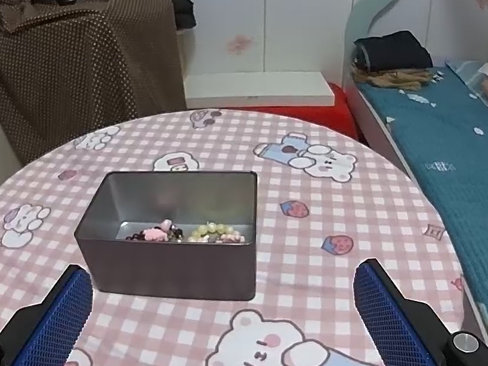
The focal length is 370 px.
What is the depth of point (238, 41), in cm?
162.3
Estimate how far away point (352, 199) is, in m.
0.40
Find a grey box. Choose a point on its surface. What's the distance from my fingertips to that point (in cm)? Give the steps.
Where the fingertips would meet: pixel (223, 275), depth ≈ 12.9 cm
Grey box: pixel (127, 203), depth ≈ 36.1 cm
Ahead = object depth − fingertip depth = 36.1 − 12.9 = 23.2 cm
Right of the fingertips ≈ -9.4 cm
Down from the fingertips ≈ -0.6 cm
Total distance = √(ahead² + right² + down²) = √(23.2² + (-9.4)² + (-0.6)²) = 25.0 cm
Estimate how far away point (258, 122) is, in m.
0.56
